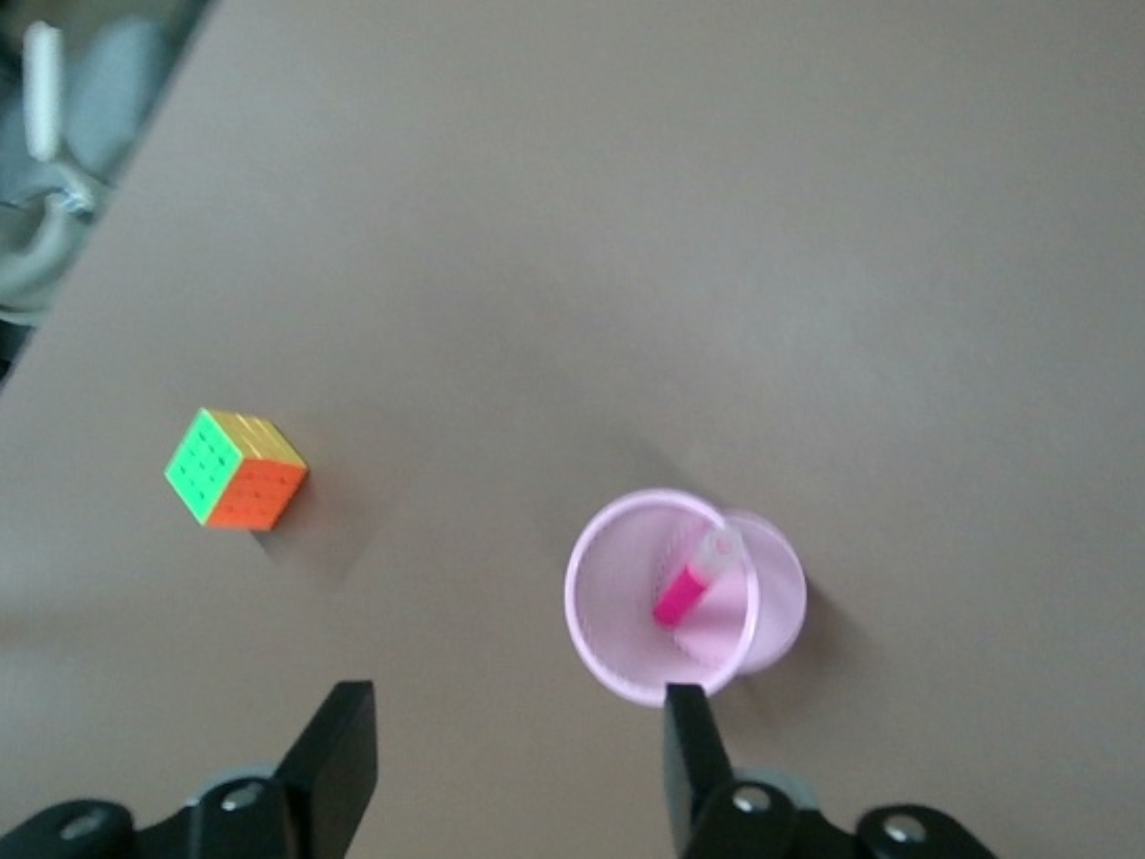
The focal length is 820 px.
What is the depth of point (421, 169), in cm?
57.5
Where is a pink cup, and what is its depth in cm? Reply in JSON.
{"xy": [631, 553], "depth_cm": 40.9}
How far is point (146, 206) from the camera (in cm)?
73.4
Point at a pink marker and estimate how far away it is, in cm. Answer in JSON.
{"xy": [719, 549], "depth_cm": 32.6}
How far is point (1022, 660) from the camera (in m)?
0.36
